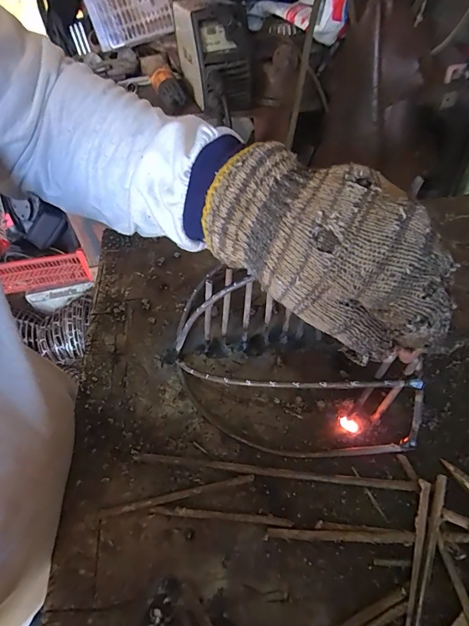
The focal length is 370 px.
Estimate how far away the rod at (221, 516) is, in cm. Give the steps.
Endpoints: (151, 508), (293, 523)
True span: about 10.4 cm
Span in pixels = sqrt((293 - 151)^2 + (523 - 508)^2) = 143 px
Depth = focal length * true span / span in pixels = 370 * 10.4 / 143 = 26.9 cm
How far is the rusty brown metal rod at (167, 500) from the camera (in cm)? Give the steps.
Endpoints: (98, 515), (254, 477)
True span: about 12.1 cm
Span in pixels = sqrt((254 - 98)^2 + (515 - 477)^2) = 161 px
Depth = focal length * true span / span in pixels = 370 * 12.1 / 161 = 27.8 cm
